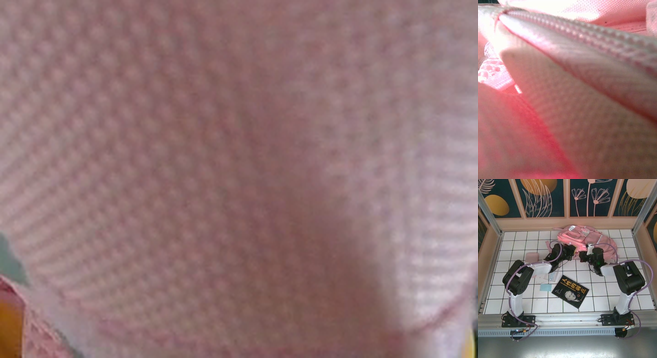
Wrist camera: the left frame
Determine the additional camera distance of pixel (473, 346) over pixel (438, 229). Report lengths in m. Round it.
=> 0.59
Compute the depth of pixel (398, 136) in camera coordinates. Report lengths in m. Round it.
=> 0.05
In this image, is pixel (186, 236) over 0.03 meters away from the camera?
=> Yes
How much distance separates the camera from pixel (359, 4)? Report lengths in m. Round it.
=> 0.05
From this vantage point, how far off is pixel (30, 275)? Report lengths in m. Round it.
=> 0.06
